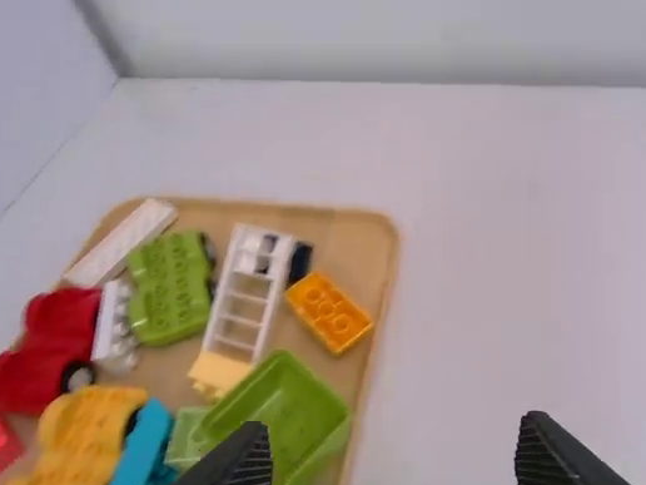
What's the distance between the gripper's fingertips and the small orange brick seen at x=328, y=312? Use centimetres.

approx 24.7 centimetres

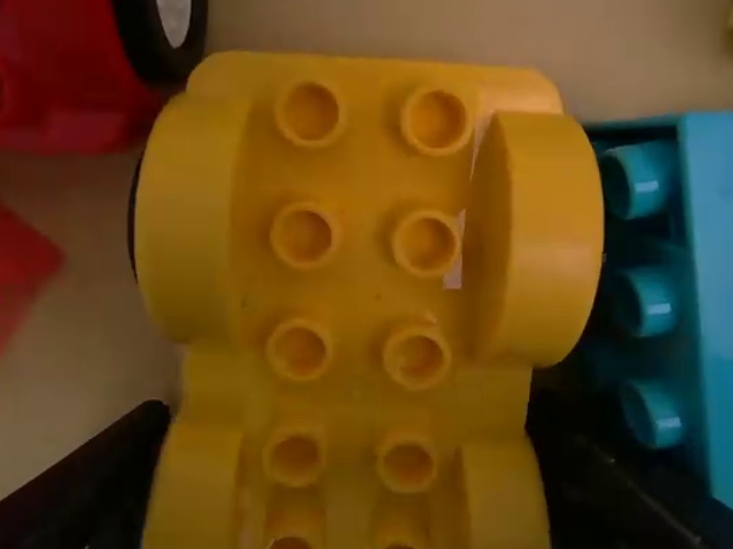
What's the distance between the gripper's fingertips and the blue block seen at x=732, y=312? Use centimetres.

approx 6.1 centimetres

